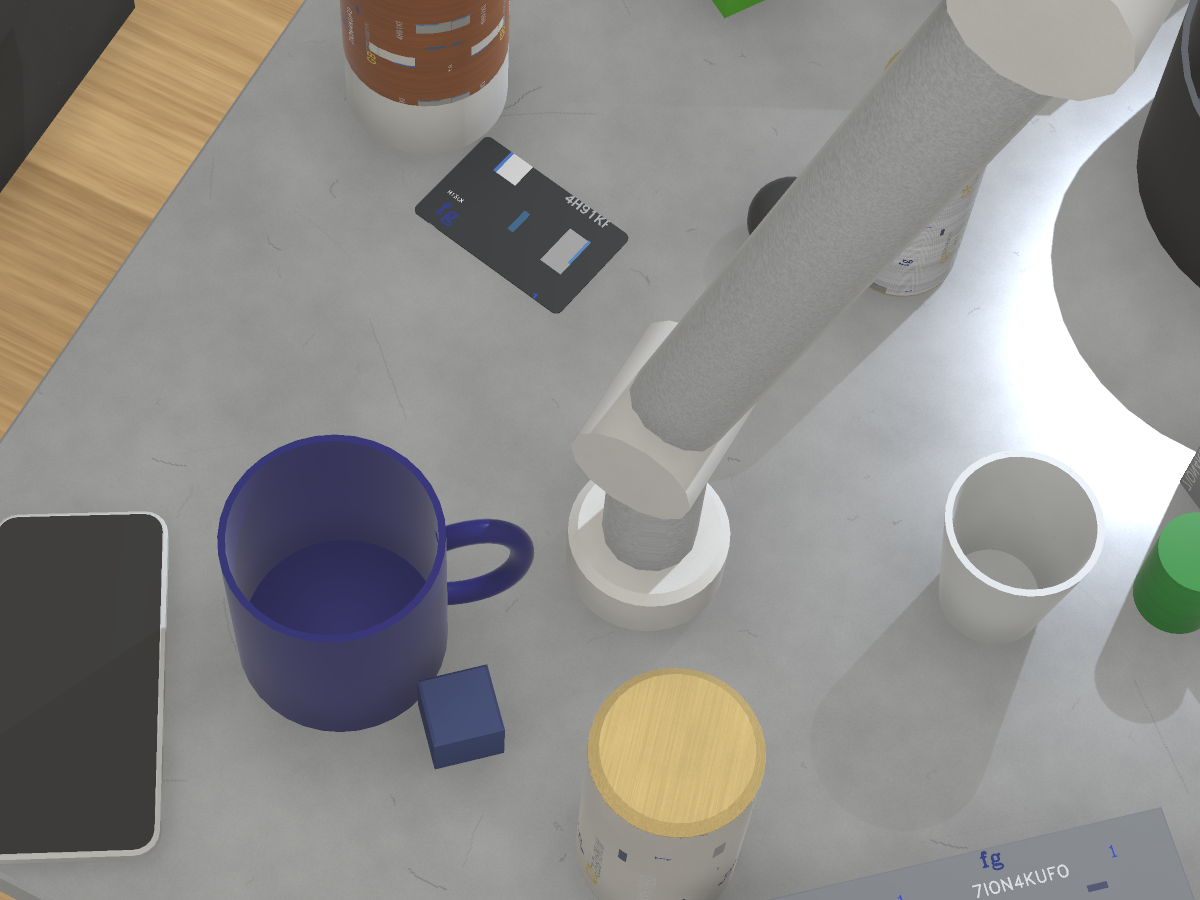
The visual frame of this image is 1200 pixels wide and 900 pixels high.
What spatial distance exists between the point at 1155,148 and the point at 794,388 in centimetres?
20.1

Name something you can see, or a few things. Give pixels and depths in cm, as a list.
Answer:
- card (521,224): 119.0 cm
- can (668,787): 94.6 cm

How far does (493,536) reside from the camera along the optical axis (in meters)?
1.03

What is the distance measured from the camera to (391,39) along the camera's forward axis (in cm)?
112.7

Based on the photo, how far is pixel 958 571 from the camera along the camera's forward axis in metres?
1.05

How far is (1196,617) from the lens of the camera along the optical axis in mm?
1099

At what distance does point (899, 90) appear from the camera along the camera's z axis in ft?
2.38

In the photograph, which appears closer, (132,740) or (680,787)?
(680,787)

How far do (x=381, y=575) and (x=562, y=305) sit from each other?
156 mm

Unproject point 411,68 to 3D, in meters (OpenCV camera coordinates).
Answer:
(-0.083, -0.168, 1.143)

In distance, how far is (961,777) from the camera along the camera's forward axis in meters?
1.08

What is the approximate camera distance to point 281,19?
6.463ft

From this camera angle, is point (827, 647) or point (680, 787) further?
point (827, 647)

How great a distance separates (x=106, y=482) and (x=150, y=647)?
0.08m

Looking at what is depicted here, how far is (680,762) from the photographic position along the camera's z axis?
0.95 m

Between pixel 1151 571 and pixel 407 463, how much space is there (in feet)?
1.05

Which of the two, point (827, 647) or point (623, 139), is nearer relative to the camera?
point (827, 647)

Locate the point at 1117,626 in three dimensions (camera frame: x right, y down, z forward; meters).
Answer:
(0.223, 0.076, 1.115)
